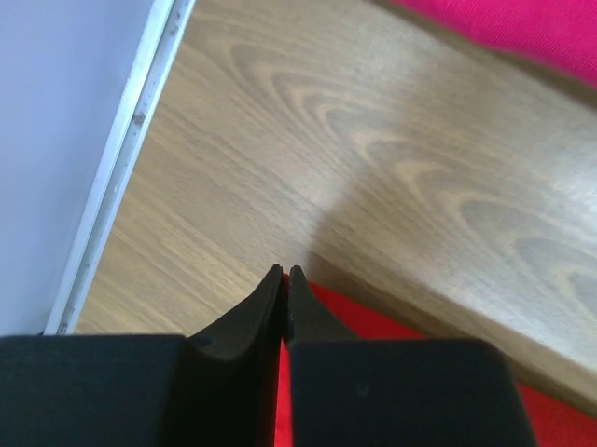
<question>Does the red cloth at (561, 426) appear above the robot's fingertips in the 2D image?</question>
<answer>no</answer>
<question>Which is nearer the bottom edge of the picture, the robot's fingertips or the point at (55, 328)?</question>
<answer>the point at (55, 328)</answer>
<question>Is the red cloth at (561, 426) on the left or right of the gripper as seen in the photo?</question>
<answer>right</answer>
